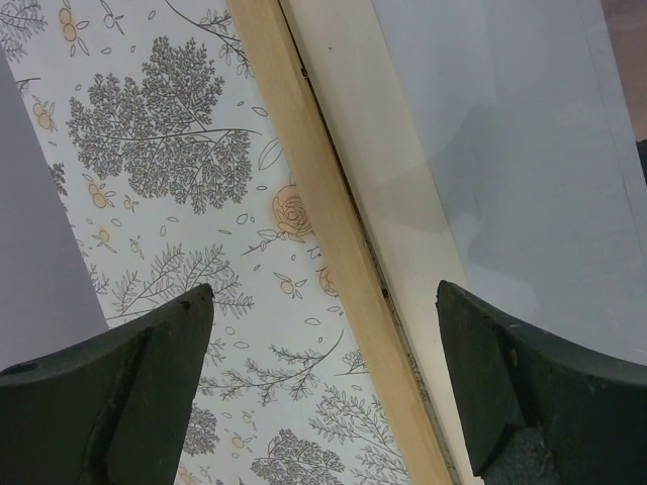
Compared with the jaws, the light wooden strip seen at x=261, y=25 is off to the left.
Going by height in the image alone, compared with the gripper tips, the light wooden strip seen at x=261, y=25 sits higher.
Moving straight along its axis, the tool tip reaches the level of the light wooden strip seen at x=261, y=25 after 10 cm.
